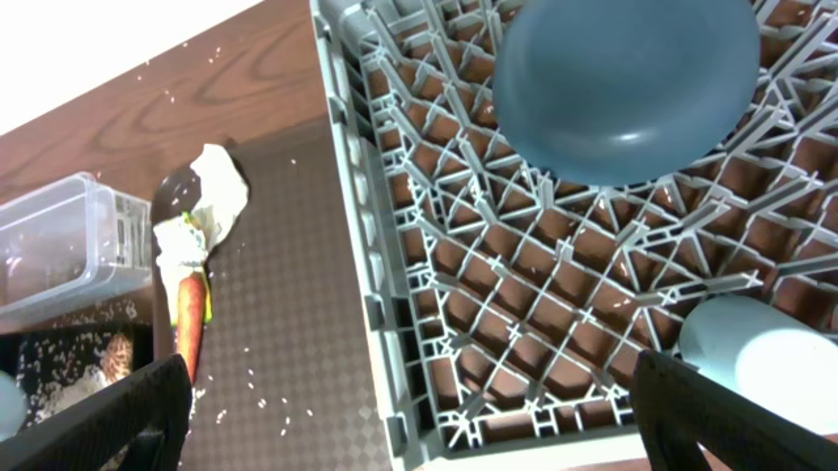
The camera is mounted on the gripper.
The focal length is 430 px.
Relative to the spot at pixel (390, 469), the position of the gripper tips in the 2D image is higher.
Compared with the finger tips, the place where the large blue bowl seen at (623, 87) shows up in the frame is higher.
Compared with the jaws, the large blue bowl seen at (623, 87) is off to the right.
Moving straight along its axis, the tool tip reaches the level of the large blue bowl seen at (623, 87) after 10 in.
